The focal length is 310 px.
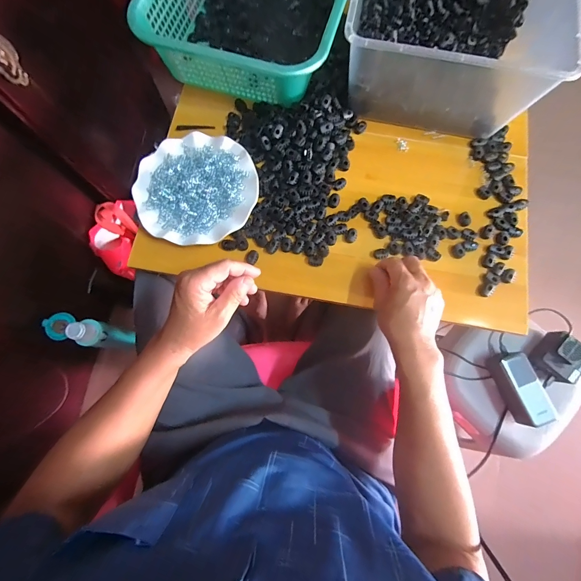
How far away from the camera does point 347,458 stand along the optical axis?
461 millimetres

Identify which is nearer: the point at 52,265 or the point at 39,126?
the point at 39,126

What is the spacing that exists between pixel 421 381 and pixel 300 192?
317 millimetres

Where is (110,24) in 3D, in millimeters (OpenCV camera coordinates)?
(-423, -623, 716)

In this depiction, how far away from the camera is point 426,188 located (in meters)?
0.491

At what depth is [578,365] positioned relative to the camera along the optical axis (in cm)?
57.9

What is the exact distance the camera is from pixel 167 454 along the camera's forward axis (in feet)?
1.407

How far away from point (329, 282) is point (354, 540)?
11.86 inches

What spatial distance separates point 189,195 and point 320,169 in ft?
0.680

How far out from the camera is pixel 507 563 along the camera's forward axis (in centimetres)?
85.8

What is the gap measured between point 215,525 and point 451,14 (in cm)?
77.2

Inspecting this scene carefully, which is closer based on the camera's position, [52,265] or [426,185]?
[426,185]

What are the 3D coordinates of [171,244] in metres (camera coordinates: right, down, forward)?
(-0.179, -0.069, 0.458)

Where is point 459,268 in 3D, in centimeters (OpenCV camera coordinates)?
(25.7, -3.3, 46.4)

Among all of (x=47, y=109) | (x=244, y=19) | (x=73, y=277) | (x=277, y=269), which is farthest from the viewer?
(x=73, y=277)

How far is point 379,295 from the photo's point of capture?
40.7 centimetres

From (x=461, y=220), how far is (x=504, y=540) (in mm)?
986

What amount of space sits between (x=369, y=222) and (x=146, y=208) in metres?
0.339

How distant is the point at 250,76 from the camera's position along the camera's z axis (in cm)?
47.2

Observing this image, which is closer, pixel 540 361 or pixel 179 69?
pixel 179 69

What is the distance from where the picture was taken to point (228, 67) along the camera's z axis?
0.469 metres

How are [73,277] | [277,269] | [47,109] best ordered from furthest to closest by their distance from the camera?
[73,277] → [47,109] → [277,269]

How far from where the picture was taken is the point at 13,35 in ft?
1.625
